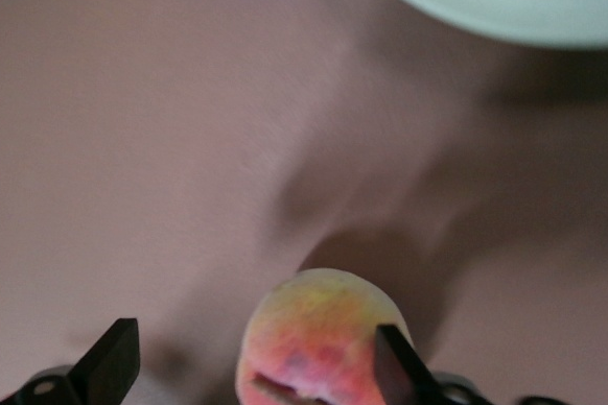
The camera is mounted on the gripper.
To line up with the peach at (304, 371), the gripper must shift right.
